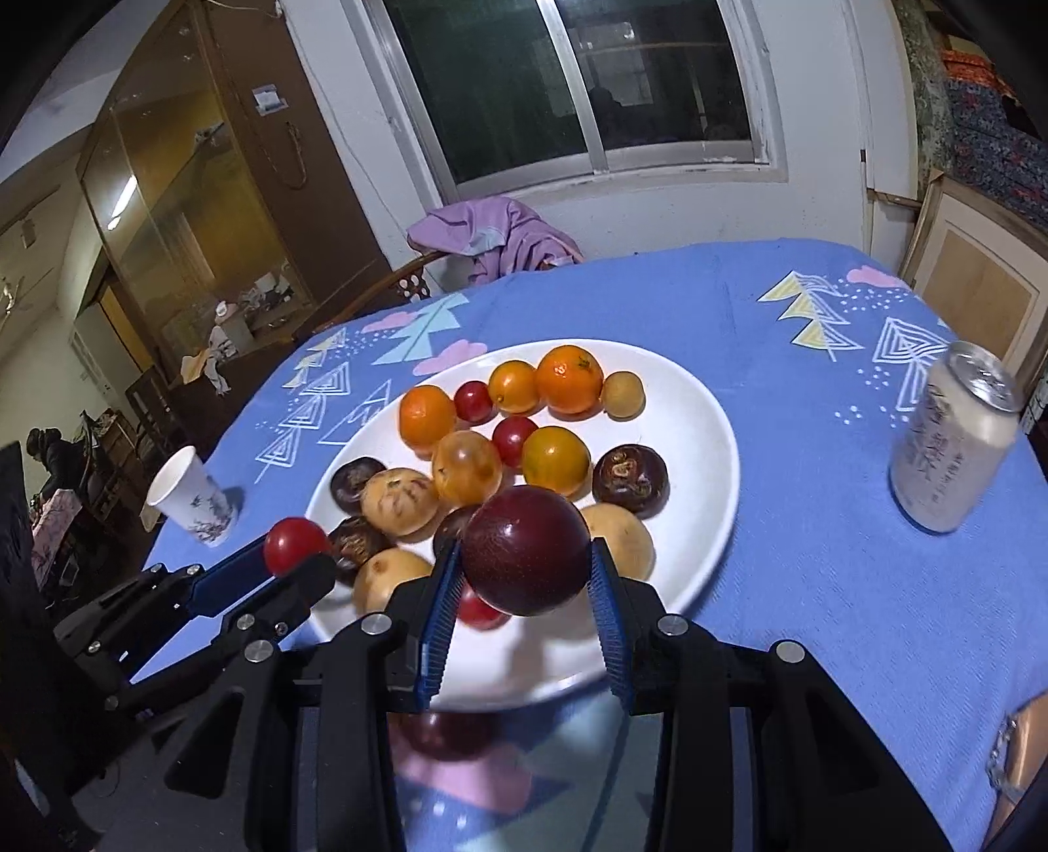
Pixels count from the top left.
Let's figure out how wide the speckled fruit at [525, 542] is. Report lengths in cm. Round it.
4 cm.
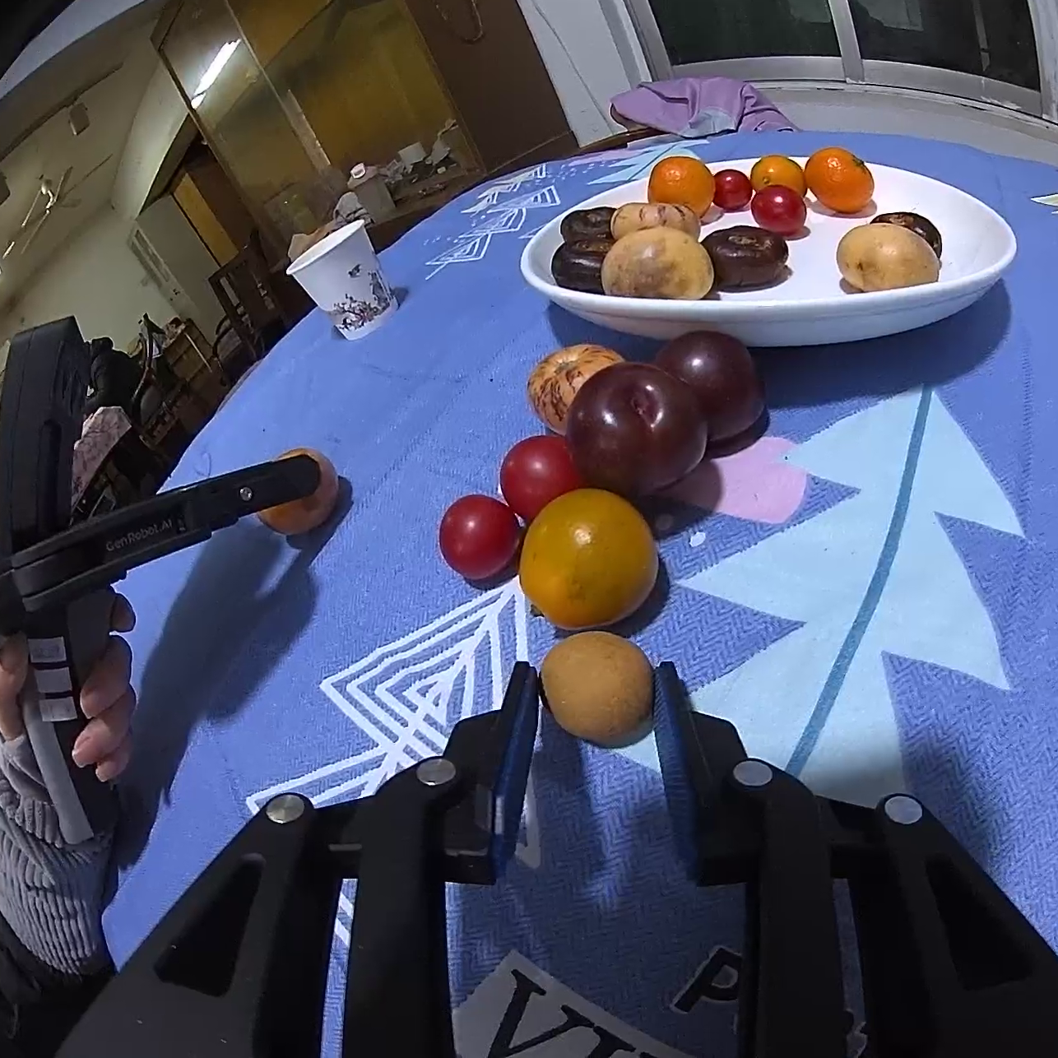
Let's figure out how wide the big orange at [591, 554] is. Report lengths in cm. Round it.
4 cm.
